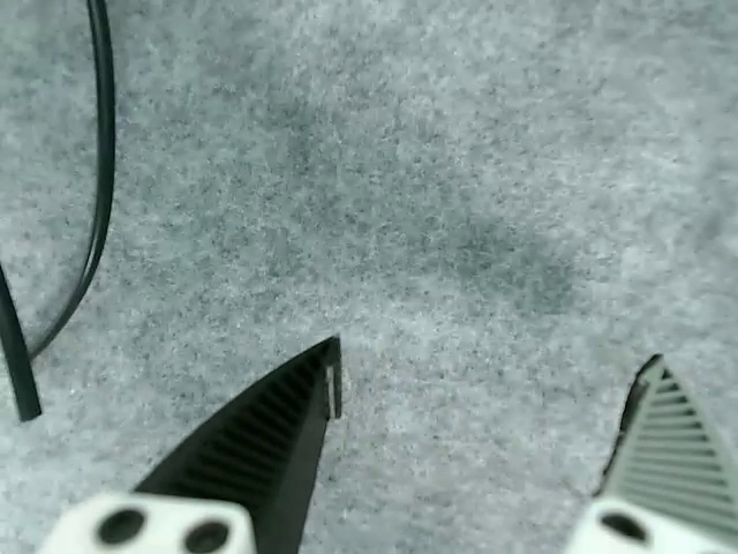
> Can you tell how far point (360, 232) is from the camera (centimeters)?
about 13.7 centimeters
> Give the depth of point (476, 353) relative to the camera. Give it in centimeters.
about 13.8 centimeters
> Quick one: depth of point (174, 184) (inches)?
about 5.6 inches
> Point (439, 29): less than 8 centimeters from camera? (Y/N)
N
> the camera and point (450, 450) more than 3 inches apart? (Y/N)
Y
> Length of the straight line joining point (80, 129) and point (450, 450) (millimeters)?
about 136 millimeters
